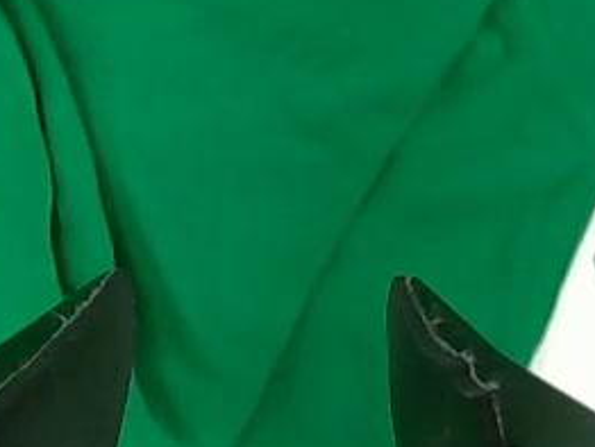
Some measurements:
How far away does the wrinkled green cloth seen at (250, 96) sit from the point where this was shot?
A. 233 mm B. 441 mm
=> A. 233 mm
Please report the distance between the lens and the spot at (328, 23).
A. 334 mm B. 223 mm
=> B. 223 mm
Is the spot at (166, 332) more in the foreground than the spot at (584, 121)?
A. No B. Yes
=> A. No
Estimate depth: the spot at (214, 116).
A. 115 mm B. 237 mm
=> B. 237 mm
how far away is the spot at (214, 116) from the spot at (166, 332)
A. 65 mm B. 136 mm
=> A. 65 mm
Which of these is closer to the viewer: the spot at (164, 280) or the spot at (446, 46)?
A. the spot at (164, 280) B. the spot at (446, 46)
=> B. the spot at (446, 46)
How far is the spot at (119, 55) from me, looking through this camera?
A. 56 mm B. 236 mm C. 482 mm D. 115 mm
=> B. 236 mm
